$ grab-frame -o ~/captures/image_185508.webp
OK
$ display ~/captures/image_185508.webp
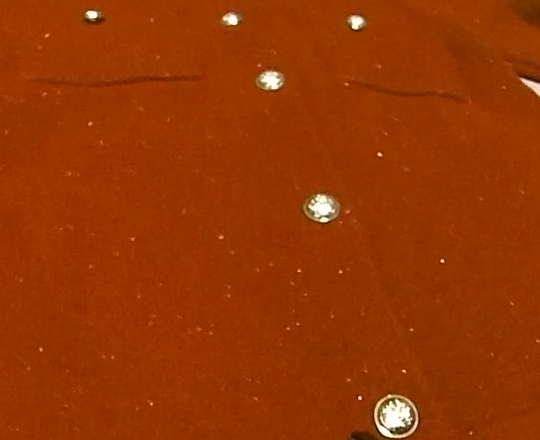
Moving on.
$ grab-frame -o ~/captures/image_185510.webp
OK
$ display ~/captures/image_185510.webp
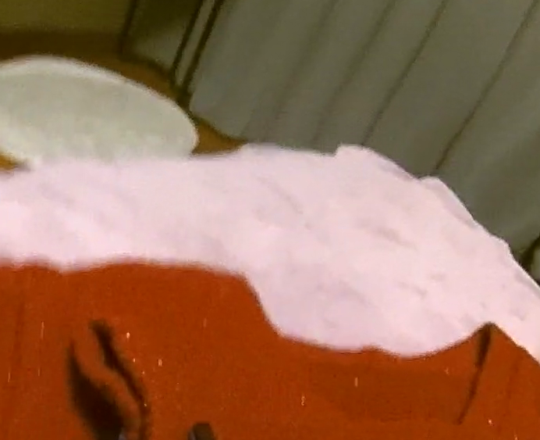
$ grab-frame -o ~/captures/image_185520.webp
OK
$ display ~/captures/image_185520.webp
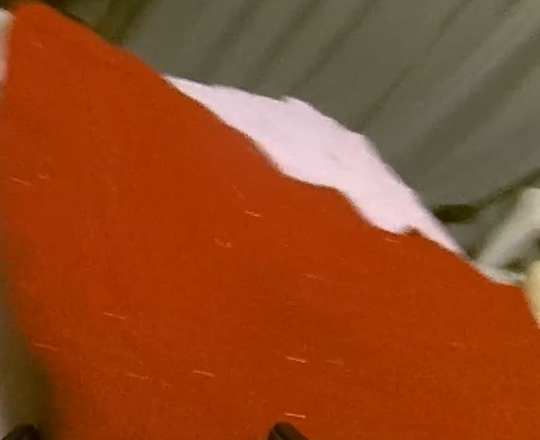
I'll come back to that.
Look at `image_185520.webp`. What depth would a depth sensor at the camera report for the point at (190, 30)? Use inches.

62.7 in

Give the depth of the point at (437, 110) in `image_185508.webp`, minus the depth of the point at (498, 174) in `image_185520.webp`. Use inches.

-34.7 in

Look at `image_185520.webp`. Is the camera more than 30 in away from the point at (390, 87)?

yes

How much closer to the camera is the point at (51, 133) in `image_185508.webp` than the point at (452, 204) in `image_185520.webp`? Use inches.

40.3 in

